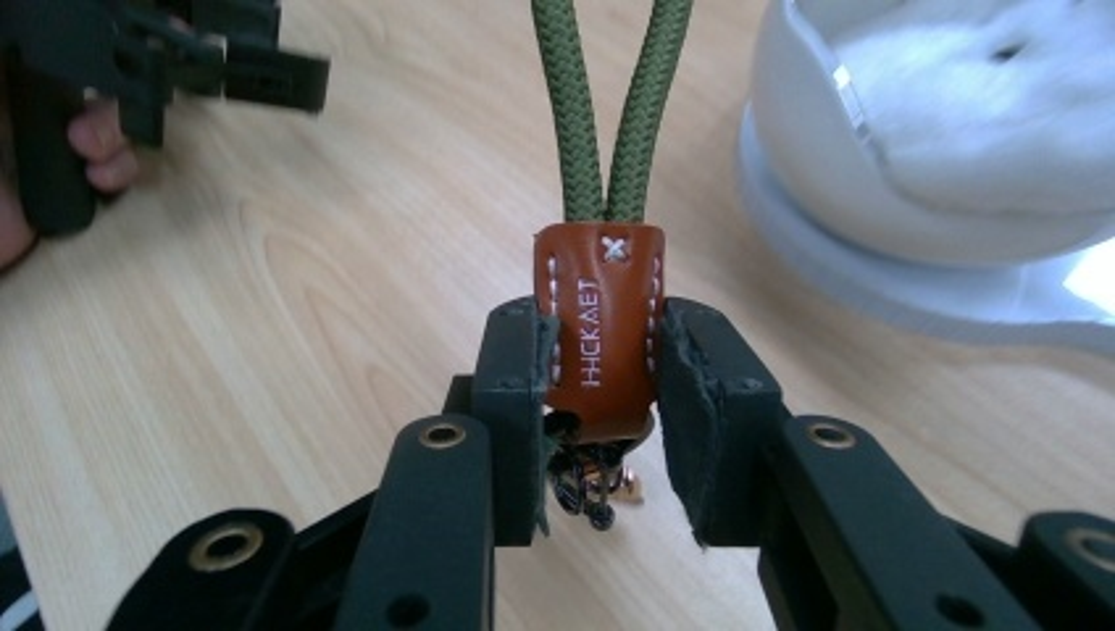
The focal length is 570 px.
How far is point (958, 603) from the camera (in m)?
0.048
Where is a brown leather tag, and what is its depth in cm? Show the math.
Pixel: (598, 258)
Edge pixels: (599, 224), (599, 440)
Span in the image = 440 − 224 = 216 px
True span ≈ 3.5 cm
Distance = focal length × true span / span in the image = 570 × 3.5 / 216 = 9.2 cm
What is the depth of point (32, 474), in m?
0.205
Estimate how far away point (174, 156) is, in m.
0.287
